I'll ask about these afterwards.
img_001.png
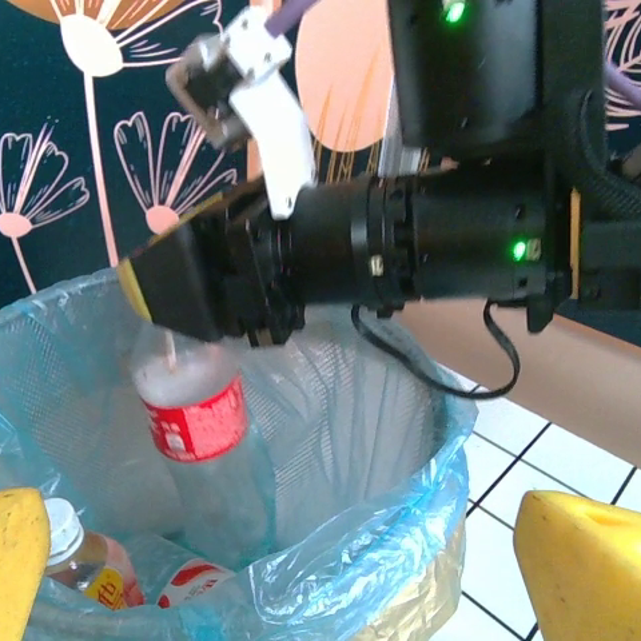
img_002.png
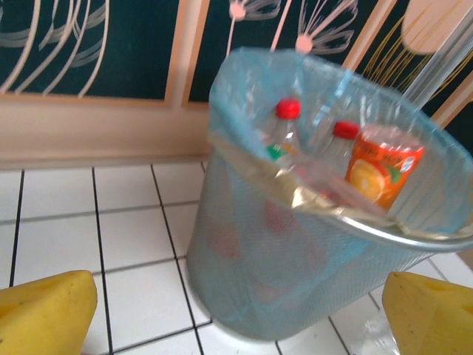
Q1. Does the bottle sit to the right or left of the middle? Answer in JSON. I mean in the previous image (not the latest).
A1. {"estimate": "left"}

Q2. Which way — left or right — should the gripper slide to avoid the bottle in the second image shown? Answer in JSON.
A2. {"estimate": "left"}

